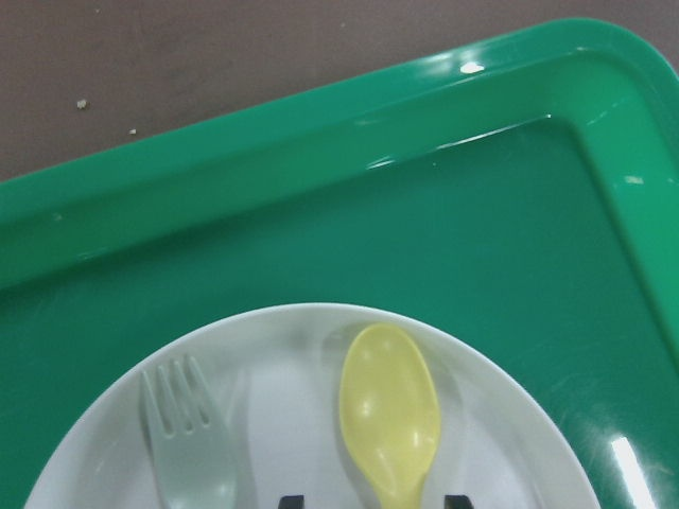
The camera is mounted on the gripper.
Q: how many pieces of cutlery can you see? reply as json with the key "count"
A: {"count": 2}
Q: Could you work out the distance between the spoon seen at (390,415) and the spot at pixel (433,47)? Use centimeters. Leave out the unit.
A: 14.4
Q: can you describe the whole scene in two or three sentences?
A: a shiny green tray sits on a dark brownish surface with a couple of small crumbs on it. in the tray is a white plate, partly out of view, holding a pale fork on the left and a yellow spoon on the right. two small dark tips, probably the gripper's, poke in at the bottom edge on either side of the spoon's handle.
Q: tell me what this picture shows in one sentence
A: a yellow spoon and a pale fork lie on a white plate in a green tray.
